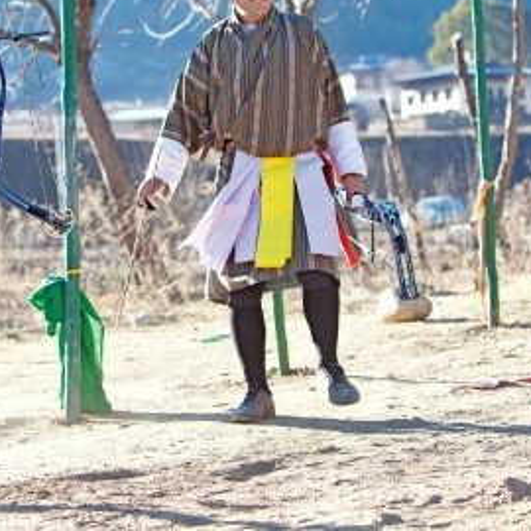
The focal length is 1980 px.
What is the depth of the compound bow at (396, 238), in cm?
667.2
